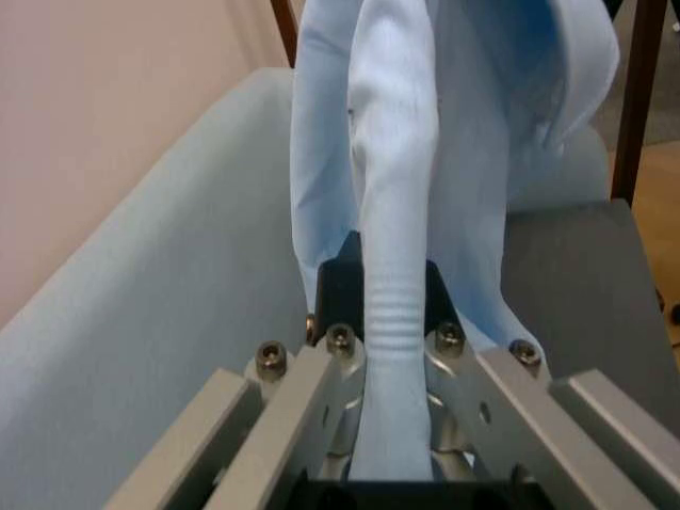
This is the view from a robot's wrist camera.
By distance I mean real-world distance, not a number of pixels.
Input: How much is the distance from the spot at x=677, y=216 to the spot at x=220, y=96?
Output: About 1416 millimetres.
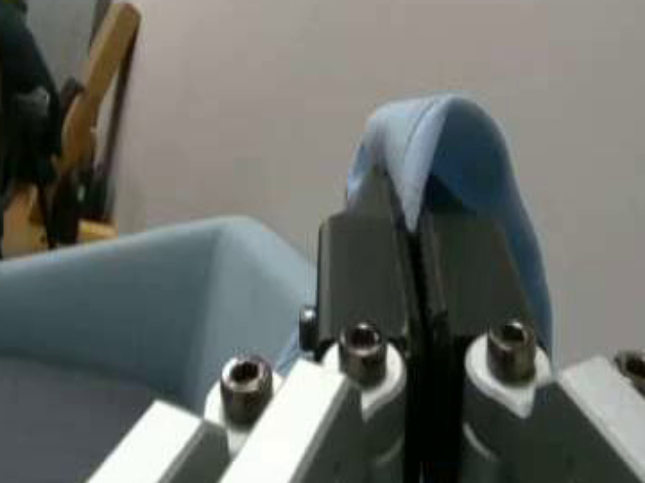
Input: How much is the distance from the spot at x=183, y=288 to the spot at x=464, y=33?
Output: About 872 millimetres.
